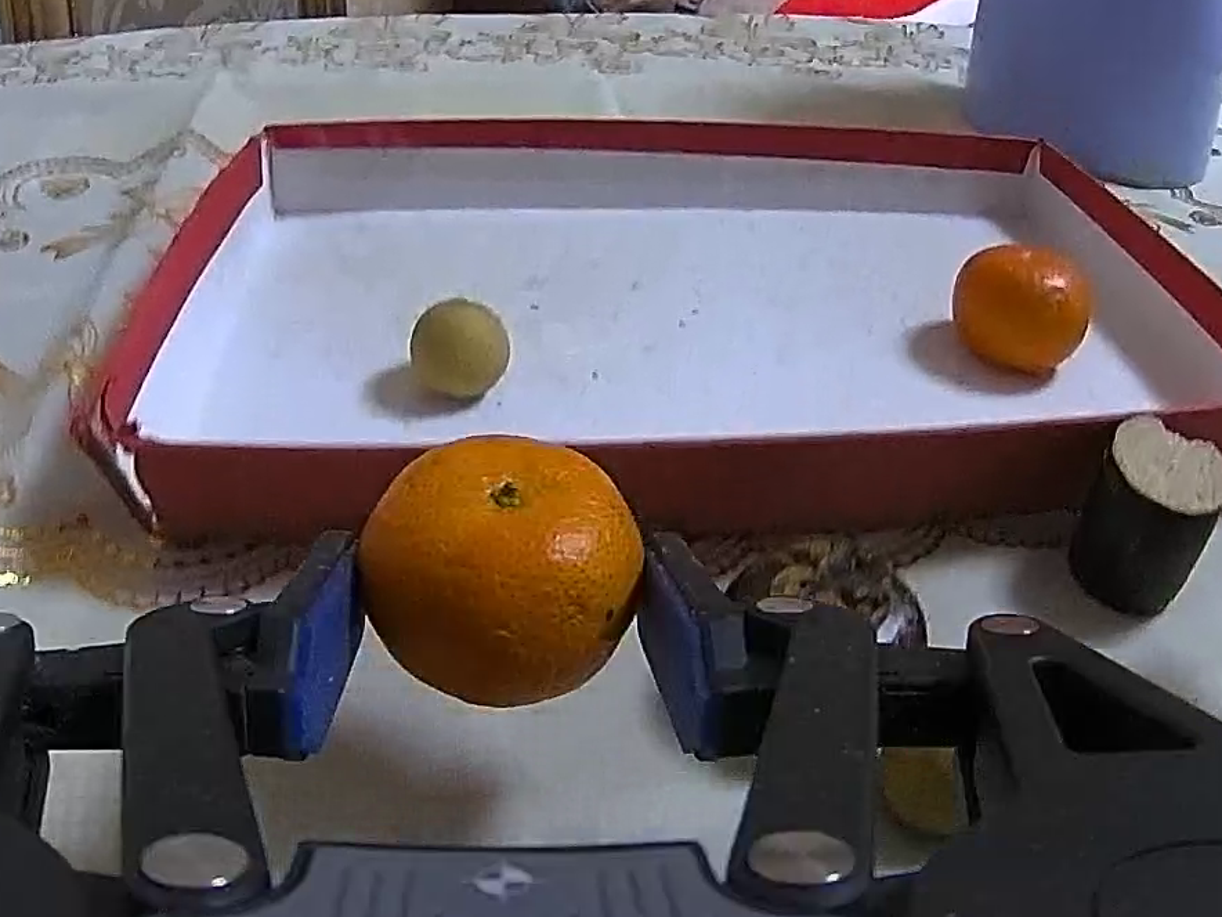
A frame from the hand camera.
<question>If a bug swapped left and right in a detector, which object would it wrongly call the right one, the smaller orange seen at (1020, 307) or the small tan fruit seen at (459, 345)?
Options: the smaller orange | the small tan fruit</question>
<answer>the small tan fruit</answer>
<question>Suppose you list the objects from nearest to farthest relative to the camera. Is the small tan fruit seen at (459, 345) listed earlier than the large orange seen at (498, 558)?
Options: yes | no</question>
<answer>no</answer>
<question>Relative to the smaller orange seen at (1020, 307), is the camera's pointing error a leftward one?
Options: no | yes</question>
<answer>yes</answer>
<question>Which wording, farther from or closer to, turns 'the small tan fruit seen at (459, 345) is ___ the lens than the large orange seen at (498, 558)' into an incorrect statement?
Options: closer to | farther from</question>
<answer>closer to</answer>
